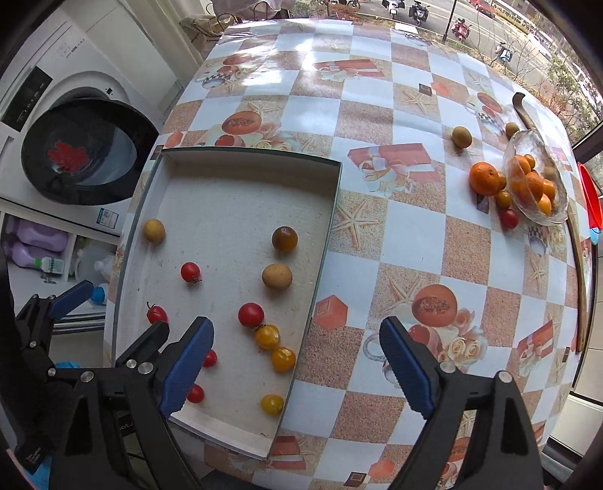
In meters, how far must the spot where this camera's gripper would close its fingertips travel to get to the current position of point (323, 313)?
0.082

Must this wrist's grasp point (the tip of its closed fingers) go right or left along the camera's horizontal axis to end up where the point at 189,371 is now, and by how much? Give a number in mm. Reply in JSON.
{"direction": "left", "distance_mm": 46}

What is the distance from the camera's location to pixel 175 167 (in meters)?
0.247

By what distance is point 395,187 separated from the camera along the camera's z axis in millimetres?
213

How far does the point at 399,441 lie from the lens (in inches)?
6.80

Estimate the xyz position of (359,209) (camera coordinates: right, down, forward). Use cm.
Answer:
(6.1, -4.6, 21.5)

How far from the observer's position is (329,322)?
204mm

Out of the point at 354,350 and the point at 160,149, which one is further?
the point at 160,149

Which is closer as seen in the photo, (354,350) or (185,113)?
(354,350)

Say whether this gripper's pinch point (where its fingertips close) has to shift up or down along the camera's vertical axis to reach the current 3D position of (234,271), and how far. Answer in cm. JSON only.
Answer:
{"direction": "up", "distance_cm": 2.2}

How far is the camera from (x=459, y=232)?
0.646 feet

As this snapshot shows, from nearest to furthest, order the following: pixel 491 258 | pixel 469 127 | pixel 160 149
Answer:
pixel 491 258
pixel 469 127
pixel 160 149

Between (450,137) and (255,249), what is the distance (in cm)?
27.0

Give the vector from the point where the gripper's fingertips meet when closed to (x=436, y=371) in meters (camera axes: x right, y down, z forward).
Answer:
(0.052, 0.007, -0.061)

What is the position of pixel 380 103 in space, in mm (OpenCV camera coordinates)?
(105, -192, 228)

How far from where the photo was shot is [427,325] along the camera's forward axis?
190 mm

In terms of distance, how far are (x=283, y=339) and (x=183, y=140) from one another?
0.278 m

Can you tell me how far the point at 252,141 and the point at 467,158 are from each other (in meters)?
0.261

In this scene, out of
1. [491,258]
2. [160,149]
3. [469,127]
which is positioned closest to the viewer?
[491,258]

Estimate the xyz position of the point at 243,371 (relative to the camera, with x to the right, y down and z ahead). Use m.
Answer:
(-0.051, 0.111, 0.203)

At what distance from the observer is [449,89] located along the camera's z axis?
0.219 meters

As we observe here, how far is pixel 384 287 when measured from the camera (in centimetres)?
20.2

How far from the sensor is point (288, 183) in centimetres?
22.5

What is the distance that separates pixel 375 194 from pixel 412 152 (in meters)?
0.074

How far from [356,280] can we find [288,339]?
82 mm

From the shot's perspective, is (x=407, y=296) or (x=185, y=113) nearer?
(x=407, y=296)

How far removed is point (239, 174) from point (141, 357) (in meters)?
0.199
